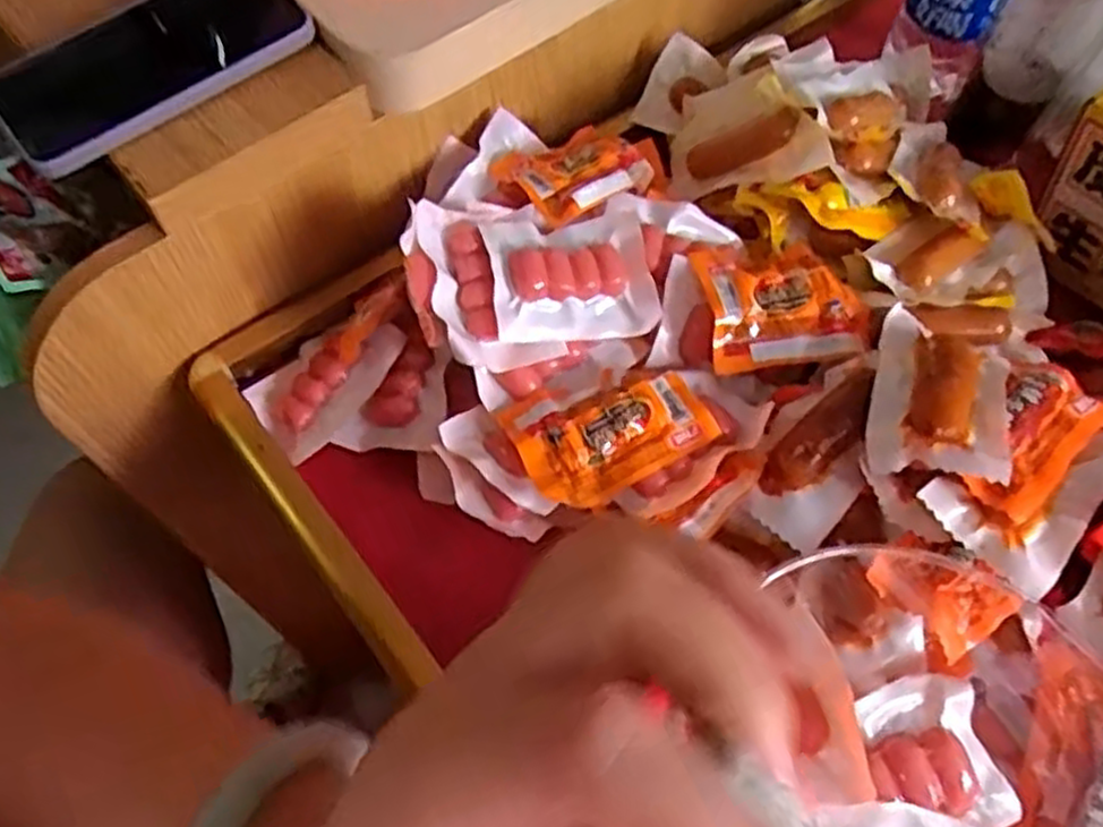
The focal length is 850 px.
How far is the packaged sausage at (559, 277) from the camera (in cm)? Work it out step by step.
Endpoints: (494, 283), (655, 283)
Actual size ≈ 8.4 cm
Size in the image = 655 - 494 = 161 px
Depth = focal length · actual size / size in the image = 850 · 8.4 / 161 = 44.3 cm
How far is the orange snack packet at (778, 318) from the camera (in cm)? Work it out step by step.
Endpoints: (707, 305), (867, 306)
Actual size ≈ 8.4 cm
Size in the image = √((867 - 707)² + (306 - 305)²) = 160 px
Depth = focal length · actual size / size in the image = 850 · 8.4 / 160 = 44.6 cm
